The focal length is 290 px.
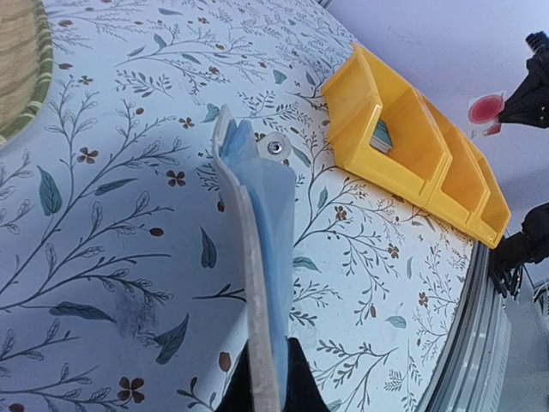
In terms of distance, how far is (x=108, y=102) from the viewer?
187mm

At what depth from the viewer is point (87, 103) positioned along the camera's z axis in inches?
6.97

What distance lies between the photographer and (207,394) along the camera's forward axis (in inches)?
5.14

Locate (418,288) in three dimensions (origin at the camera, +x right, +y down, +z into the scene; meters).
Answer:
(0.151, 0.090, 0.267)

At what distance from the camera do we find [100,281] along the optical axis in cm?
13.3

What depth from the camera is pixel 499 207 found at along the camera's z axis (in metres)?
0.398

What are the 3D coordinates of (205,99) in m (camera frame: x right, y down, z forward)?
(-0.058, -0.090, 0.242)

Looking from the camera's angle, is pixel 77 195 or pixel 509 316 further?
pixel 509 316

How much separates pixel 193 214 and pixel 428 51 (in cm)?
72.2

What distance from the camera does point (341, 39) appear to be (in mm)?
571

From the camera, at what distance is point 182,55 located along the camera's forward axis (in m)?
0.258

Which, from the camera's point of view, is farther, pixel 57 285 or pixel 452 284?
pixel 452 284

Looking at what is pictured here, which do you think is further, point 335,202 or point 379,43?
point 379,43

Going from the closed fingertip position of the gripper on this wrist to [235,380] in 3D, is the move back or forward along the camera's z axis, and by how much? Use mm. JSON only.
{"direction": "back", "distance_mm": 26}

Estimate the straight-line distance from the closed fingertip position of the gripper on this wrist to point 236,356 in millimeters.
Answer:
70

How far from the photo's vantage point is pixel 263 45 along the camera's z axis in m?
0.354

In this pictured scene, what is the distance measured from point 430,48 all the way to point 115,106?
2.386 feet

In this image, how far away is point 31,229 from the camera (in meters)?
0.122

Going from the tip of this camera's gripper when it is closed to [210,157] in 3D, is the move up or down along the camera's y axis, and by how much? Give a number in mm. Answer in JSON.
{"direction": "up", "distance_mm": 85}

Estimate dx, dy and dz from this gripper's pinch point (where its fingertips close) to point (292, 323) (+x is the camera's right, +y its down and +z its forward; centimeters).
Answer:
(1.3, 2.7, 8.6)

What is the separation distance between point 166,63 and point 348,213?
0.725ft

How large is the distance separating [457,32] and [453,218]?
525mm

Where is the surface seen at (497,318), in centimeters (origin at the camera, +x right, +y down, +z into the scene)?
(35.6, 18.4, 34.1)

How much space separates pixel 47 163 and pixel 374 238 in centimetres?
27.4

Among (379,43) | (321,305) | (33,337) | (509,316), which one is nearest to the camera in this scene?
(33,337)

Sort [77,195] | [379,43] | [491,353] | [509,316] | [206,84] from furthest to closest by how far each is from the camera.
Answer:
[379,43], [509,316], [491,353], [206,84], [77,195]

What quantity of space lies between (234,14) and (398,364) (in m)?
0.473
